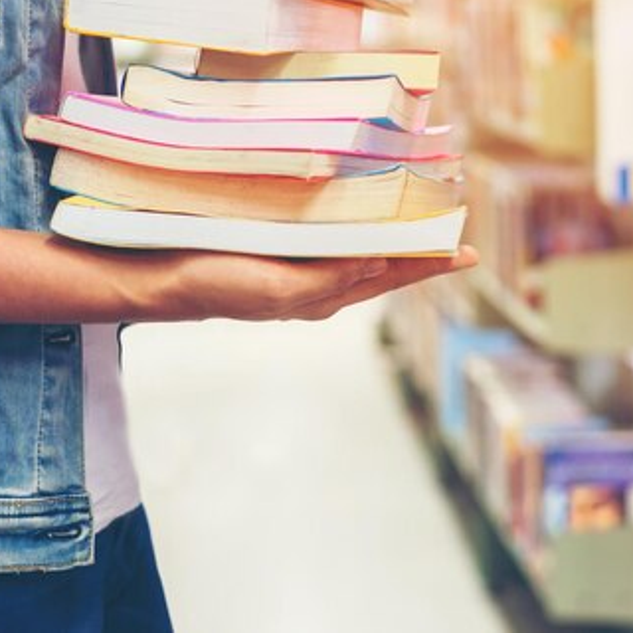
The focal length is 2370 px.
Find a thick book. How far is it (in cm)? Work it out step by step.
Position in the image: (222, 155)
Endpoints: (24, 131), (455, 175)
Apparent size = √((455 - 24)² + (175 - 131)²) = 433 px
Physical size ≈ 22.9 cm
Distance = focal length × physical size / apparent size = 2370 × 22.9 / 433 = 125.3 cm
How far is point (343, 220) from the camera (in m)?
1.235
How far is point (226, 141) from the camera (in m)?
1.260
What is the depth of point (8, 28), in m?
1.232
